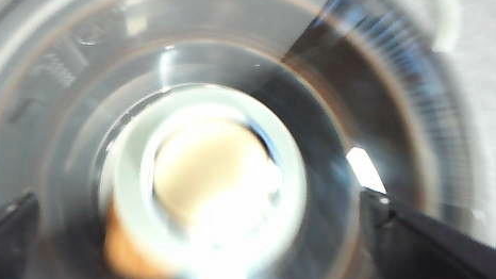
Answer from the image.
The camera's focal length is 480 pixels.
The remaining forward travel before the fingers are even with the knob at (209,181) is 2.4 cm.
